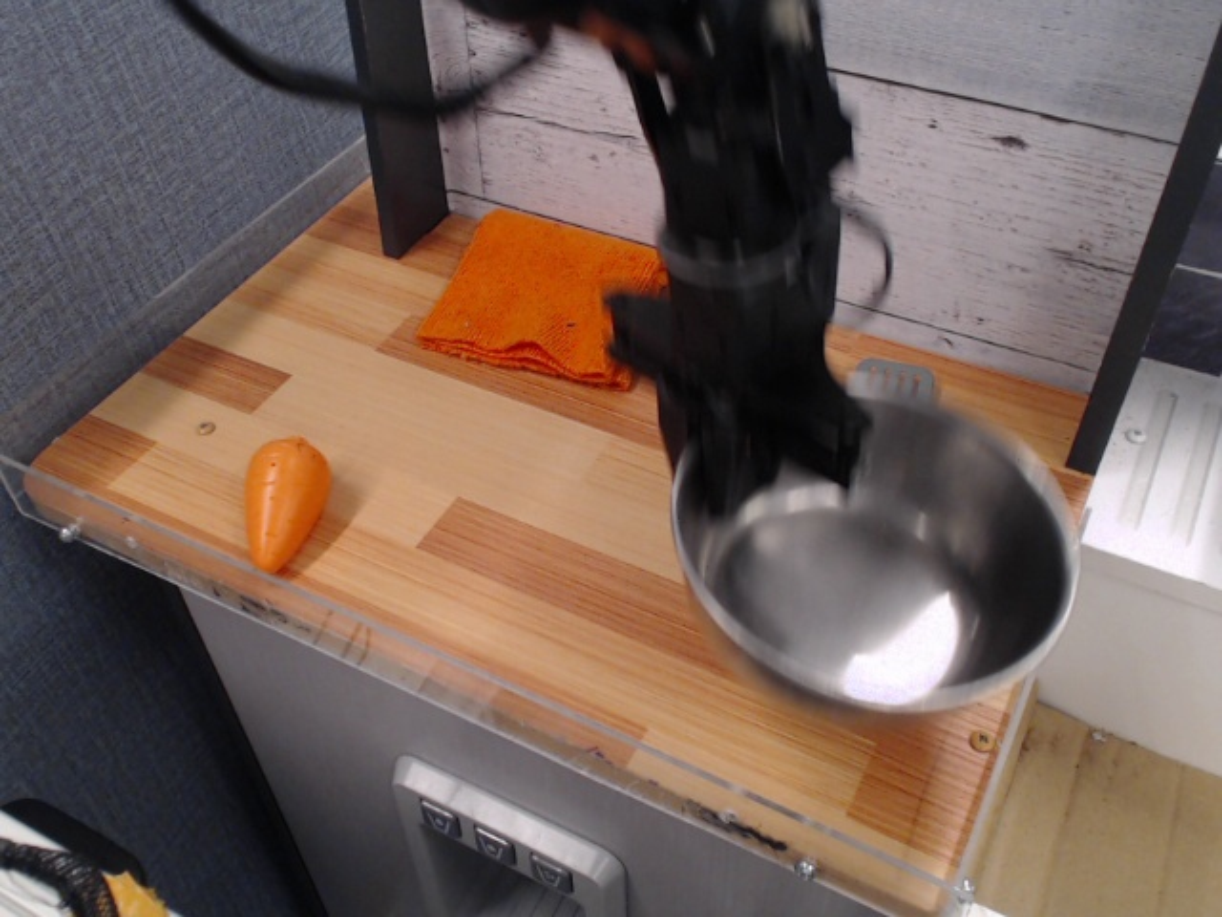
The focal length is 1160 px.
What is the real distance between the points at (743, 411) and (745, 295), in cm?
5.4
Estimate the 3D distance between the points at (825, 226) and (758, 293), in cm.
3.1
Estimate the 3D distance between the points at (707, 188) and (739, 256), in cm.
2.1
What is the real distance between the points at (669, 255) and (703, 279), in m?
0.013
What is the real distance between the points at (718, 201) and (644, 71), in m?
0.038
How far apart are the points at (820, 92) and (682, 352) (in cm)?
9.5
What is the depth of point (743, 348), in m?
0.334
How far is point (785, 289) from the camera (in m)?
0.333
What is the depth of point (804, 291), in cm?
34.2
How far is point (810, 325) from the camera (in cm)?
35.5
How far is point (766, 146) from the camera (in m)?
0.291
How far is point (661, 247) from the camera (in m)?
0.320
